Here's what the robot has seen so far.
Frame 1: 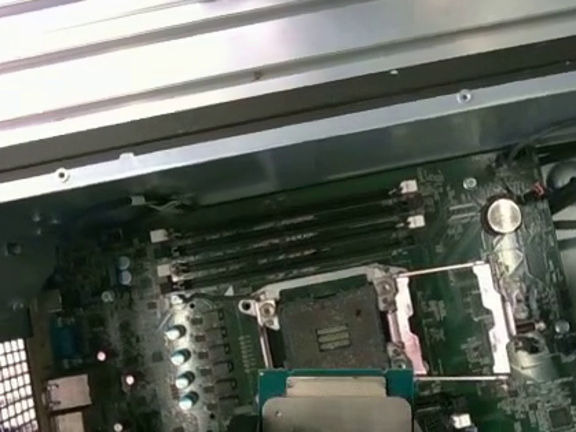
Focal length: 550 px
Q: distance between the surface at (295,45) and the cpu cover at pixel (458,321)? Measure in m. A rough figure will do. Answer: 0.20 m
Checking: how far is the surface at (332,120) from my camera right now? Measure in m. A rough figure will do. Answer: 0.18 m
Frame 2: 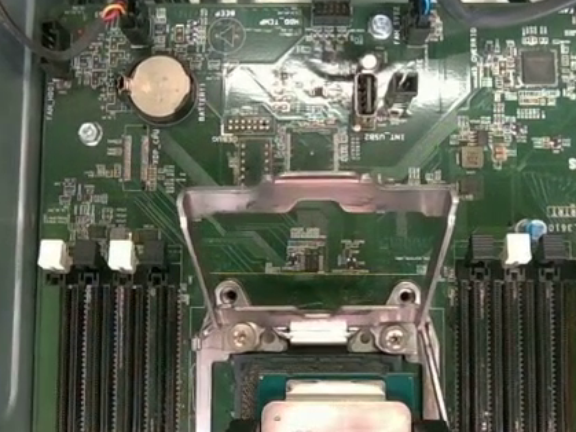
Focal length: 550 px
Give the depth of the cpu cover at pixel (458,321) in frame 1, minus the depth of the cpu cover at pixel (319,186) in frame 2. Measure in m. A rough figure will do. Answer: 0.14 m
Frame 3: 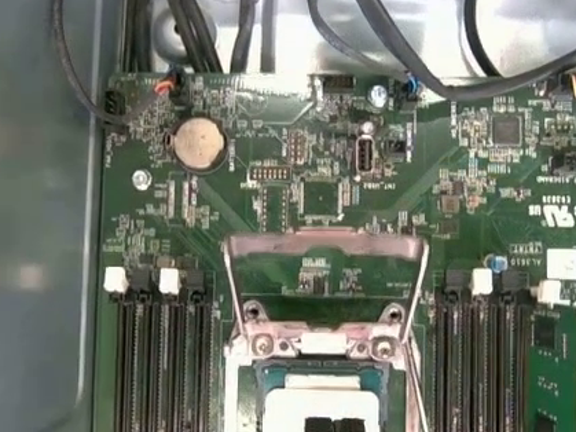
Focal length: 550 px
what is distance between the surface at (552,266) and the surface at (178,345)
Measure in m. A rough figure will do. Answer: 0.15 m
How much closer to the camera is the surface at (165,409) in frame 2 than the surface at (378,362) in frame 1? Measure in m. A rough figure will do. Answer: 0.15 m
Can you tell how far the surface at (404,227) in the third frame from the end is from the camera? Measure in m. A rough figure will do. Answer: 0.32 m
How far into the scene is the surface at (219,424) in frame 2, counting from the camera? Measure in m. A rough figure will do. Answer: 0.17 m
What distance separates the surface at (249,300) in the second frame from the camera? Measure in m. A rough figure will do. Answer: 0.17 m
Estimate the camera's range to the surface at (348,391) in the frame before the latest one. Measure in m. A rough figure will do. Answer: 0.16 m
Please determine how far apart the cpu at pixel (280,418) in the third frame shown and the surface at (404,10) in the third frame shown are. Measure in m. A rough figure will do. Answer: 0.18 m
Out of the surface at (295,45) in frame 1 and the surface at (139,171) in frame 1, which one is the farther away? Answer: The surface at (295,45) in frame 1
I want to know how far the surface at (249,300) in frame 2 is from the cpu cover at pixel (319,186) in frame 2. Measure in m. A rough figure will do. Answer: 0.04 m
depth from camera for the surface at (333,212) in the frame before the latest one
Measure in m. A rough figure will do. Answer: 0.17 m
